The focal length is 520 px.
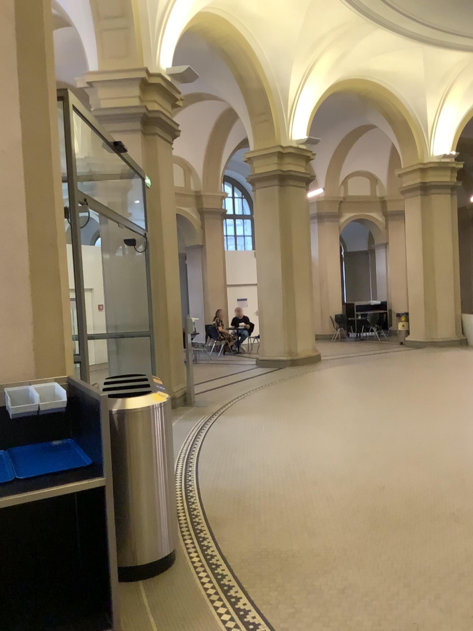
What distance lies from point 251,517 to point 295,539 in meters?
0.45

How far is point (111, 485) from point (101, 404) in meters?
0.35

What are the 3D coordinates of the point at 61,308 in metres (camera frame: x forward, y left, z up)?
(3.14, 1.06, 0.03)

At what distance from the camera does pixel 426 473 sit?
430cm

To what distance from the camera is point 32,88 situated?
2.96m

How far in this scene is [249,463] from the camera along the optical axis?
4.74 meters

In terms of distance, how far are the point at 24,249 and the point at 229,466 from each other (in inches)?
109

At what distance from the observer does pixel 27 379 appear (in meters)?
2.86

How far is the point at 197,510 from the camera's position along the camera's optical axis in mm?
3771

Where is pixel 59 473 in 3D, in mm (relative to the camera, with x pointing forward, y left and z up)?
(2174, 744, -666)

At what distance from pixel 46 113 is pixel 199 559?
9.12ft

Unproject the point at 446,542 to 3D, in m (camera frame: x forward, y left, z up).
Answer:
(3.16, -1.27, -1.39)

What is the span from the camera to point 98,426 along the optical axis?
7.30 ft

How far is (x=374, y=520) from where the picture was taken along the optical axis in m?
3.50

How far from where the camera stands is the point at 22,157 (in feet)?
9.28

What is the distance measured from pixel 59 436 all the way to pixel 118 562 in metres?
0.82

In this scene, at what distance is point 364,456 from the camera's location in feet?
15.7

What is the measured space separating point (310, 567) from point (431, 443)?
2.49 meters
